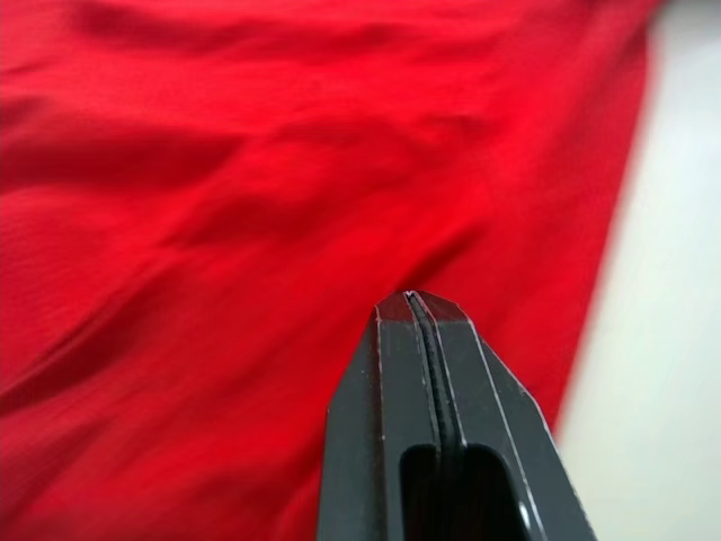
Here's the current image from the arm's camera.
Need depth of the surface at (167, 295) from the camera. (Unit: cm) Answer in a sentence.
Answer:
The picture puts the surface at (167, 295) at a depth of 10.9 cm.
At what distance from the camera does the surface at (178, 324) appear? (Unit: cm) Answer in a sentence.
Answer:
From the viewpoint of this photo, the surface at (178, 324) is 10.6 cm away.
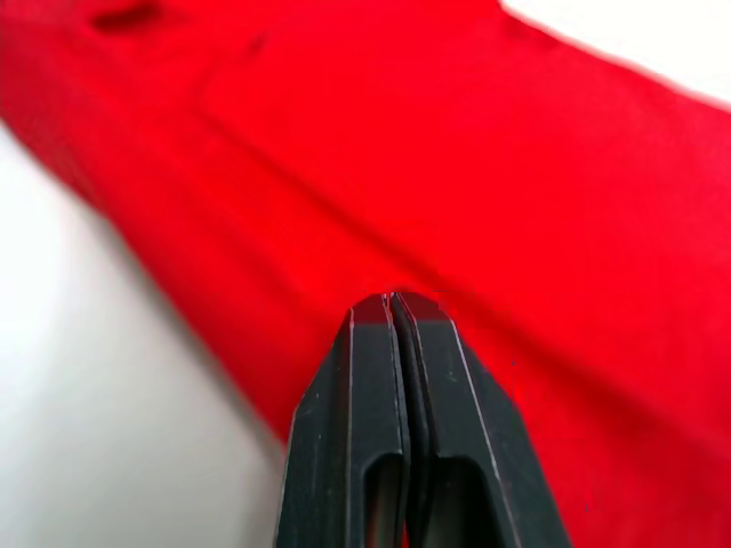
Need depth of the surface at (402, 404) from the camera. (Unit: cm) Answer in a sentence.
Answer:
The picture puts the surface at (402, 404) at a depth of 6.1 cm.
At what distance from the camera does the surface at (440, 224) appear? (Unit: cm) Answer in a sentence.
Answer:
From the viewpoint of this photo, the surface at (440, 224) is 13.2 cm away.
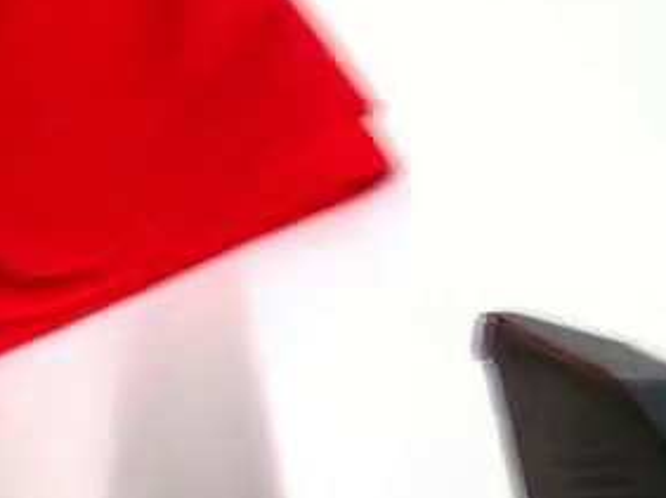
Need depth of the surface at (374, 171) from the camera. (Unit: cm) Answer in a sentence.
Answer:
The picture puts the surface at (374, 171) at a depth of 15.8 cm.
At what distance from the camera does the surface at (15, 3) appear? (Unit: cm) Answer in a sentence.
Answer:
From the viewpoint of this photo, the surface at (15, 3) is 15.4 cm away.
